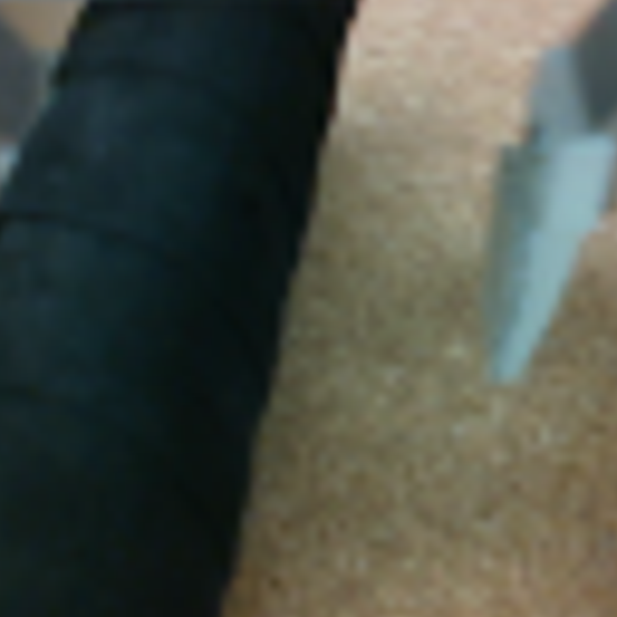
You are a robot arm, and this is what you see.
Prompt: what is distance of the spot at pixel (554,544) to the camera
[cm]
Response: 21.9

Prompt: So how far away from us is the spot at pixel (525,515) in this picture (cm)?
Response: 22.5

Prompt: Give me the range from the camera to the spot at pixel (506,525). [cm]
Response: 22.5

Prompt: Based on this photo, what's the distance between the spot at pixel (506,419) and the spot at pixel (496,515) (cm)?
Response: 2.4

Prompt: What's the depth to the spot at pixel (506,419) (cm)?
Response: 24.0

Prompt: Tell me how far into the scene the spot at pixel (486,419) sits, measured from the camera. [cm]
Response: 24.1

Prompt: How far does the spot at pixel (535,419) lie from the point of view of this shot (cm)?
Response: 23.7

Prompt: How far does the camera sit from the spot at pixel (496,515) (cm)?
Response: 22.7

